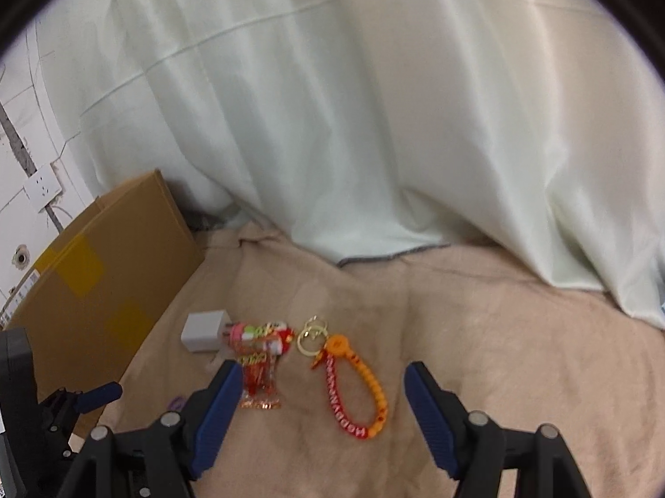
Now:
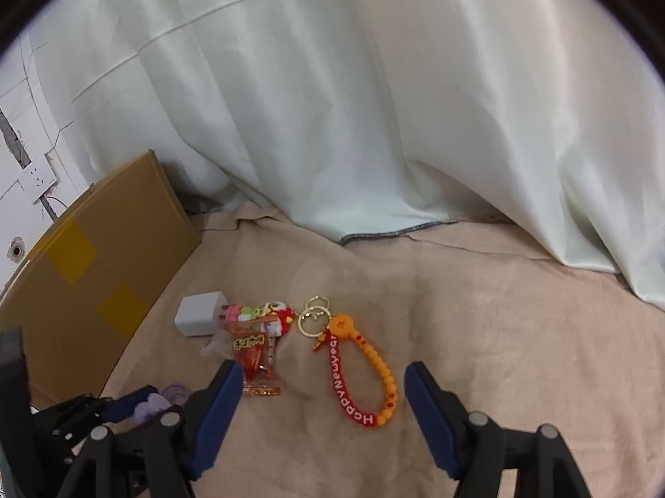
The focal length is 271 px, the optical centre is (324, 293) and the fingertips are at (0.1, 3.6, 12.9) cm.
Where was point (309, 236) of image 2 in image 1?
[309, 258]
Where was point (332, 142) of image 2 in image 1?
[332, 167]
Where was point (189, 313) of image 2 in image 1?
[194, 330]
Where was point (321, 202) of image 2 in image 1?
[321, 224]
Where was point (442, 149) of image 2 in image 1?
[435, 179]
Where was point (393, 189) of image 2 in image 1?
[389, 213]
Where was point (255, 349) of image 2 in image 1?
[257, 366]
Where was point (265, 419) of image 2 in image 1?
[266, 430]
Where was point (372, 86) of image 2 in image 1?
[370, 114]
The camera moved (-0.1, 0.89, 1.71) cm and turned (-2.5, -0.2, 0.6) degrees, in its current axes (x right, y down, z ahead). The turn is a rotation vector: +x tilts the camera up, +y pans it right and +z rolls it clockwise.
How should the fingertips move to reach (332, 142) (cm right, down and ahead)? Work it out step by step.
Same point in image 1: (332, 167)
Lens distortion: too large to triangulate
Depth by eye ≈ 26.6 cm
Right of the camera ≈ 0.9 cm
Down from the camera ≈ -16.7 cm
Offset = (right, down, depth) - fingertips = (0.9, -16.7, 26.6) - (0.1, 3.6, 12.9) = (0.8, -20.3, 13.7) cm
Between the fingers? no
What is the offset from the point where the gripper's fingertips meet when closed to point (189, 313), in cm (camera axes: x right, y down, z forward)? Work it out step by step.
Same point in image 1: (194, 330)
Lens distortion: small
Without the rotation = (194, 330) rotated by (2.5, 0.2, -0.6) degrees = (196, 319)
Parallax in x = 196 - 189 = 7 px, too small to triangulate
Depth by eye ≈ 23.9 cm
Right of the camera ≈ -13.1 cm
Down from the camera ≈ 2.0 cm
Offset = (right, down, depth) - fingertips = (-13.1, 2.0, 23.9) - (0.1, 3.6, 12.9) = (-13.2, -1.6, 11.0) cm
Between the fingers? no
